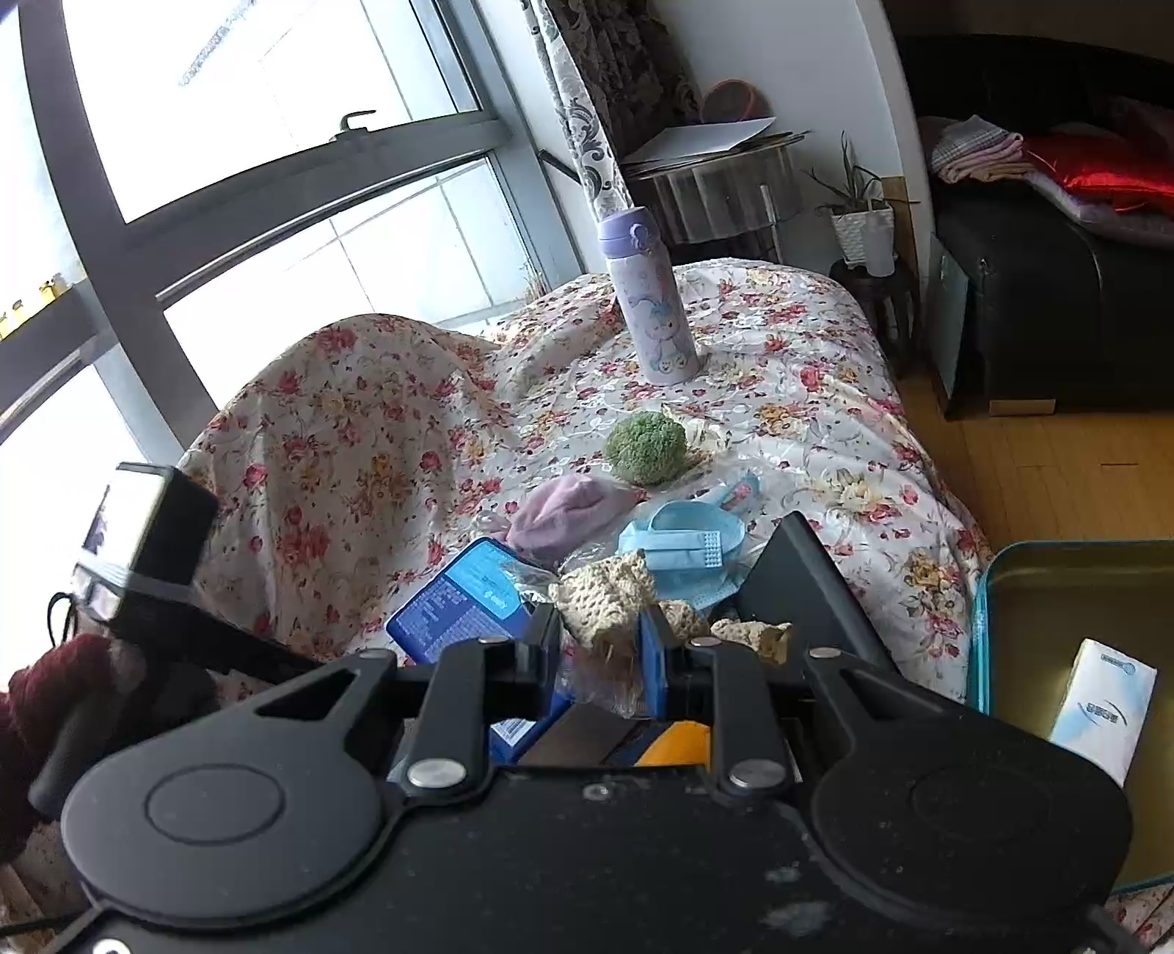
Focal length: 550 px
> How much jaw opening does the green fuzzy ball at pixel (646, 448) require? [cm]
Roughly 6.6 cm.
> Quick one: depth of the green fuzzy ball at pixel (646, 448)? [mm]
Roughly 413 mm.
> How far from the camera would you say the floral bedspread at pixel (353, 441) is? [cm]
Roughly 49.9 cm.
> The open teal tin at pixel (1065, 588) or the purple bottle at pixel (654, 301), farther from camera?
The purple bottle.
